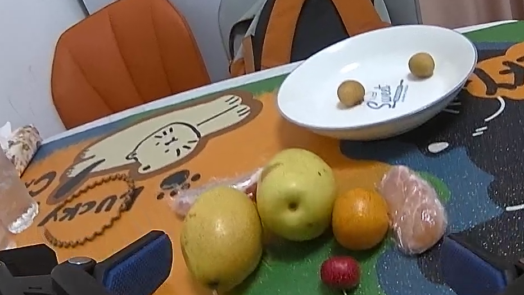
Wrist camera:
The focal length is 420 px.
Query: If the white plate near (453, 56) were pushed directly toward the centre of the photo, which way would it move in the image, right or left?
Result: left
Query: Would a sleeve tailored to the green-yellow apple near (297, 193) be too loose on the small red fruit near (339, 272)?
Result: yes
